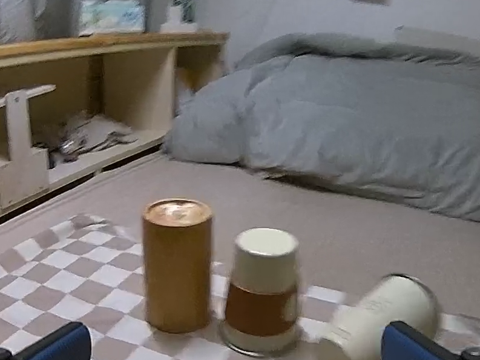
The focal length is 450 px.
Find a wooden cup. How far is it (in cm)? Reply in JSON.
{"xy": [177, 228], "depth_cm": 40.4}
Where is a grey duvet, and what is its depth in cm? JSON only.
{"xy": [436, 130], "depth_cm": 98.7}
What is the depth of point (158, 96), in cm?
123.4
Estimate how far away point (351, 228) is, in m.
0.873
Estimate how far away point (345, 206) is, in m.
0.970
